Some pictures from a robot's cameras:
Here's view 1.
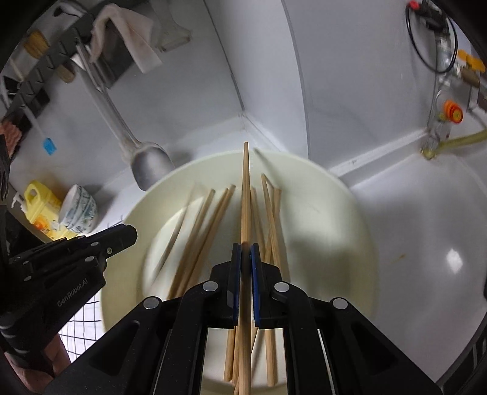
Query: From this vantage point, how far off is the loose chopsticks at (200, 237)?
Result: 0.232 m.
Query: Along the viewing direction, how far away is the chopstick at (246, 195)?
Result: 0.159 m.
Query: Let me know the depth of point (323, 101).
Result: 0.149 m.
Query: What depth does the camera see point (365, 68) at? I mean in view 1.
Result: 0.124 m.
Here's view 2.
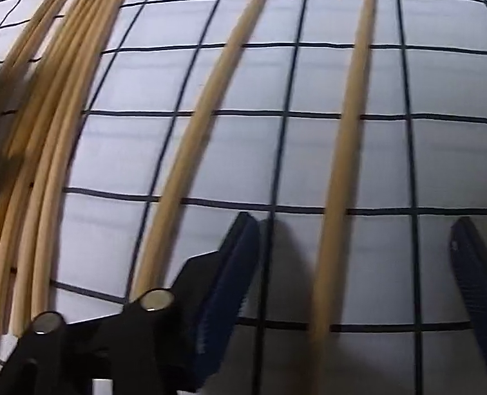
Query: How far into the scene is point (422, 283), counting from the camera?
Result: 0.110 m.
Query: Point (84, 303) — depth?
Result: 0.133 m.
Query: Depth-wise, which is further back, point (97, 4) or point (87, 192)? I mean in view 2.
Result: Point (97, 4).
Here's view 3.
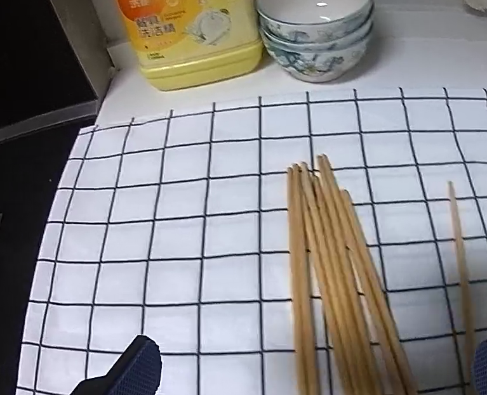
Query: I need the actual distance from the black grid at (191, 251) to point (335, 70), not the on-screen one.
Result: 0.225 m.
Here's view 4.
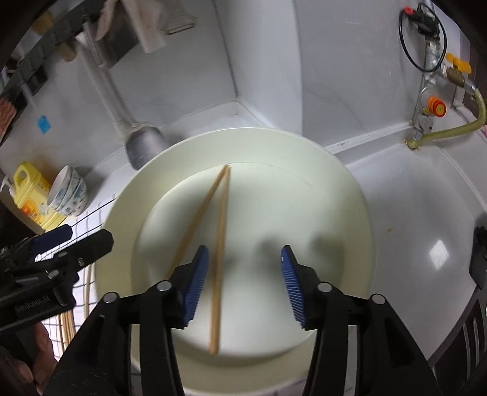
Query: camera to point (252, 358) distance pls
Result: 0.128 m.
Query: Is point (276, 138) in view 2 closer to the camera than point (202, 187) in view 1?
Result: Yes.
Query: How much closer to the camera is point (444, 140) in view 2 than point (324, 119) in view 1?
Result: 0.036 m.
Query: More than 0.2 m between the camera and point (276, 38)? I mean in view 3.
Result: Yes.
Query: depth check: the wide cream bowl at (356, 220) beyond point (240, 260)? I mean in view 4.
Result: No.
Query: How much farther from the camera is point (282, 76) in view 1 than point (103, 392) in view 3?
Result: 0.072 m.
